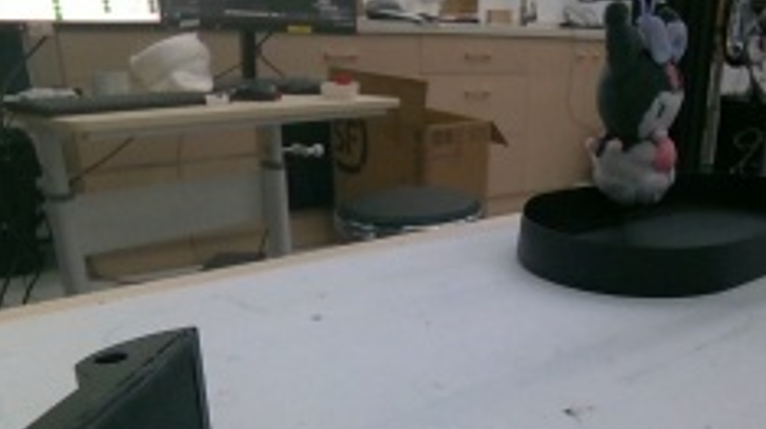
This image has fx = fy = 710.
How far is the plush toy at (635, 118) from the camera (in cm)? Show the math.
Real size ≈ 14.4 cm
Edge pixels: (626, 204), (647, 5)
Size in pixels = √((647 - 626)² + (204 - 5)²) = 200 px
Distance = focal length × real size / size in pixels = 710 × 14.4 / 200 = 51.1 cm
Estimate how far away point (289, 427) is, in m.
0.27
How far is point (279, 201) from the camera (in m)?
2.05
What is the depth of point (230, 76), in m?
2.03
